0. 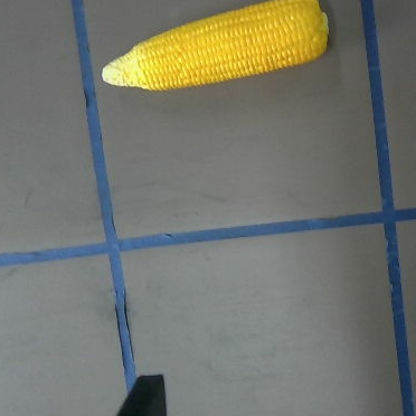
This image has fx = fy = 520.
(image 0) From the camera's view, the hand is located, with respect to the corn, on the right.
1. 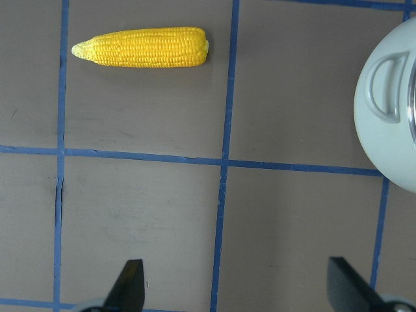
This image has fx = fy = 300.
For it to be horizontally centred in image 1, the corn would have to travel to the right.
